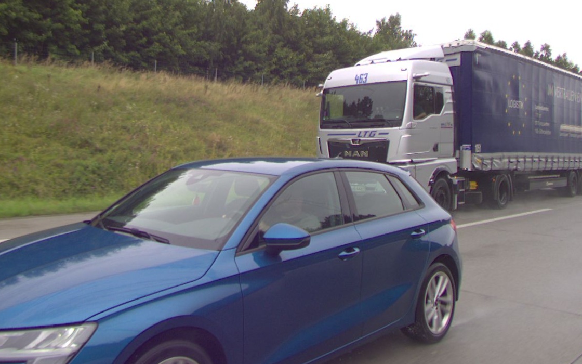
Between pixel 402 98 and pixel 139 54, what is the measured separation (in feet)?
96.1

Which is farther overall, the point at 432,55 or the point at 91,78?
the point at 91,78

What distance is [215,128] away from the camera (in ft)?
82.4

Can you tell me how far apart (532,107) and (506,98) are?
6.24ft

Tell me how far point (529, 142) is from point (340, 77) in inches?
253

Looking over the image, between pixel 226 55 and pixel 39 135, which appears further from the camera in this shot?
pixel 226 55

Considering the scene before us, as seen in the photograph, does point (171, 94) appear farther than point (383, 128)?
Yes

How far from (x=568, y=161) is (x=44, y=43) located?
108ft

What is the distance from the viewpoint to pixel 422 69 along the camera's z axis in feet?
37.3

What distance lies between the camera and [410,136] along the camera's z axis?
11.2 metres

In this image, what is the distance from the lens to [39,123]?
17562 millimetres

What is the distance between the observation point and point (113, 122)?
20.2 metres

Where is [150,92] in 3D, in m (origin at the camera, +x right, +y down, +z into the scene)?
(-7.26, -4.43, 25.77)

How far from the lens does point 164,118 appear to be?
78.1ft

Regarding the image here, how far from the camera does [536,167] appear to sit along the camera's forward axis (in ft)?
53.3

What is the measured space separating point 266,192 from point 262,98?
29314 millimetres

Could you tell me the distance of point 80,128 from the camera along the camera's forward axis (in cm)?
1871

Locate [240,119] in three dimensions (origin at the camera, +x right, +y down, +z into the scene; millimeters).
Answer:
(-2706, -3190, 27453)

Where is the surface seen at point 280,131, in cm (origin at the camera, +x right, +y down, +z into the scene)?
(-62, -265, 2833)

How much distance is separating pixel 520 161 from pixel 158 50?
30342 mm

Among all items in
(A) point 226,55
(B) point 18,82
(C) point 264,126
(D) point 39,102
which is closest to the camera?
(D) point 39,102

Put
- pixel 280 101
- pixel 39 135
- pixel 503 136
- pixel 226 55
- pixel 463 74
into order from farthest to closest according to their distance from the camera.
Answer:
1. pixel 226 55
2. pixel 280 101
3. pixel 39 135
4. pixel 503 136
5. pixel 463 74

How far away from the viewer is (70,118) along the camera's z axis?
18920 mm
